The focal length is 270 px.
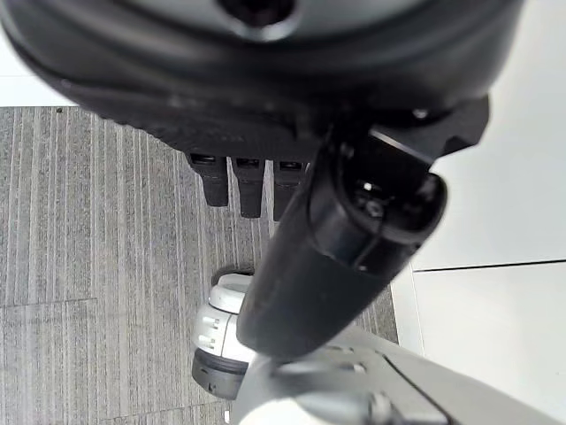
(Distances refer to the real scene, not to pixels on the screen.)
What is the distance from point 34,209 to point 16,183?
2.58 inches

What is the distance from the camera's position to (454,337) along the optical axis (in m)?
0.458

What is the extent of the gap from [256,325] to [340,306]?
1.08 inches

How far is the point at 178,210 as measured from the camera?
1.919 ft

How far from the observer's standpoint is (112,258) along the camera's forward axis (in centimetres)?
55.1

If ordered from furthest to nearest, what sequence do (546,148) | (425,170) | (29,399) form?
(29,399) → (546,148) → (425,170)

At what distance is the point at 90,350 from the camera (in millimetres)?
521

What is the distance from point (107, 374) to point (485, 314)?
2.220 feet

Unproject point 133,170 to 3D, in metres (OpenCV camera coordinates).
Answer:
(-0.349, -0.113, 0.579)

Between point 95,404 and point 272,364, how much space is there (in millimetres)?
641

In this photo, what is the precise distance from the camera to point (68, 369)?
20.05 inches

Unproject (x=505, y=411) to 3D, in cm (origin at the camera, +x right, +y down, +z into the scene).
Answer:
(6.6, 5.9, 8.3)

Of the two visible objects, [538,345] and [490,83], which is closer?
[490,83]

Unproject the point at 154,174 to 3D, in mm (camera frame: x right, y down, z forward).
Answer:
(-309, -104, 585)

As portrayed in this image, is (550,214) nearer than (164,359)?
Yes

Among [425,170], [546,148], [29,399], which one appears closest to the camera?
[425,170]

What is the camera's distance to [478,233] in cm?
38.8

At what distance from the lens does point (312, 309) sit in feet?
0.207

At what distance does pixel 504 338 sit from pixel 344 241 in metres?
0.442

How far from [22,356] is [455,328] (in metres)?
0.791

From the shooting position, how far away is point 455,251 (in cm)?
43.3

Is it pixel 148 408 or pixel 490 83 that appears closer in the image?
pixel 490 83

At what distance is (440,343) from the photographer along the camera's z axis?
0.493 m
